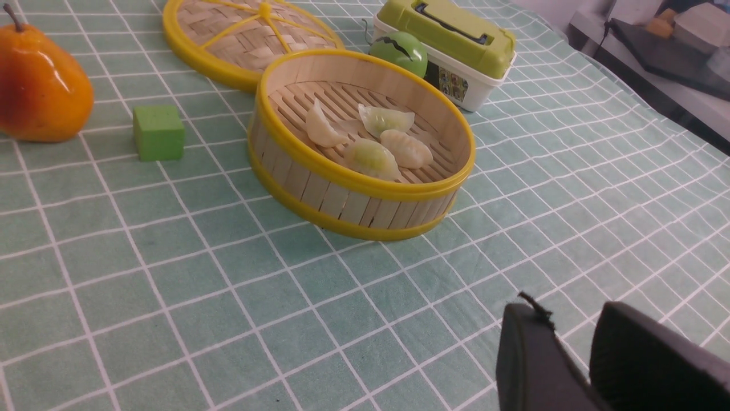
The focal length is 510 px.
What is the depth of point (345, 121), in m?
0.54
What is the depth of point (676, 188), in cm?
73.8
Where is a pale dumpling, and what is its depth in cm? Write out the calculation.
Location: (412, 152)
Edges: (380, 135), (427, 164)
Apparent size = √((427 - 380)² + (164 - 135)²) = 55 px
Real size ≈ 5.6 cm
Distance = focal length · real size / apparent size = 510 · 5.6 / 55 = 51.9 cm
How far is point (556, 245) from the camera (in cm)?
55.2
